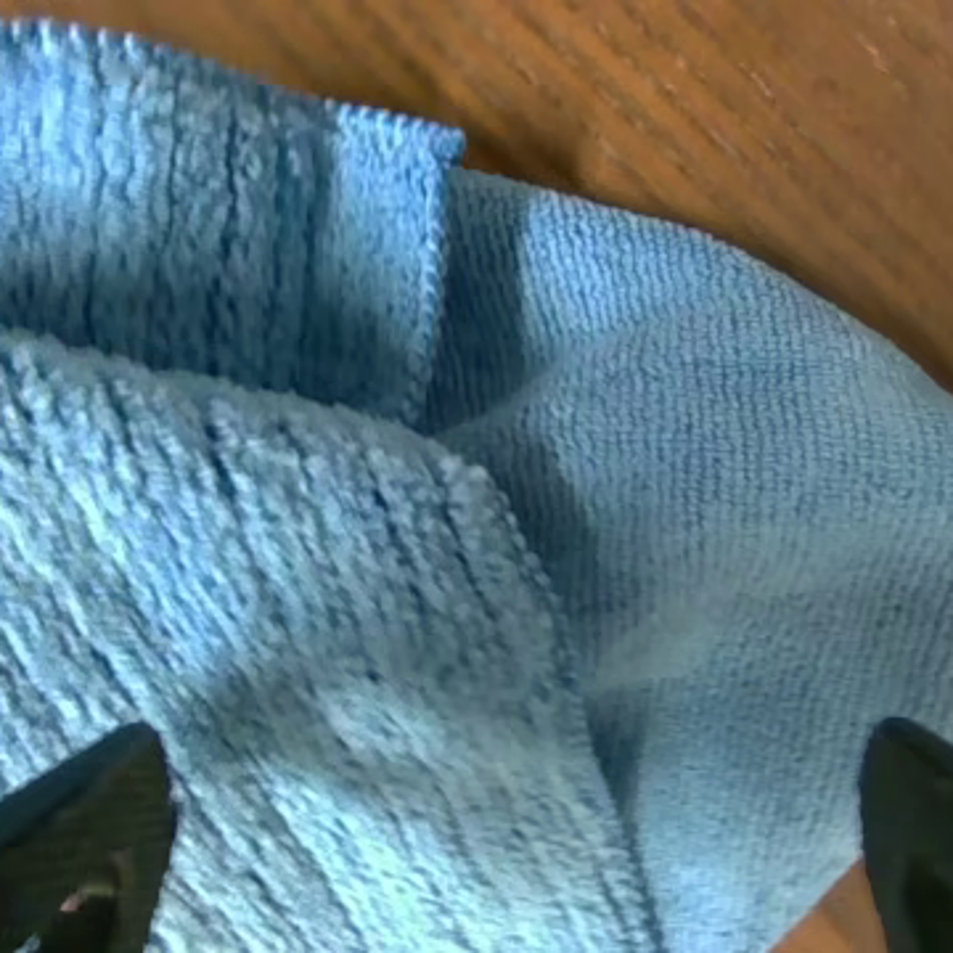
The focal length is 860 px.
Would the gripper have to move left or right to meet the blue cloth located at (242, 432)? Left.
Work out whether, in its camera frame, the gripper shifts up or down to point straight at the blue cloth. Up.
Tell me the along-axis distance from the gripper's tips to the blue cloth. No need to be exact. 23 mm.
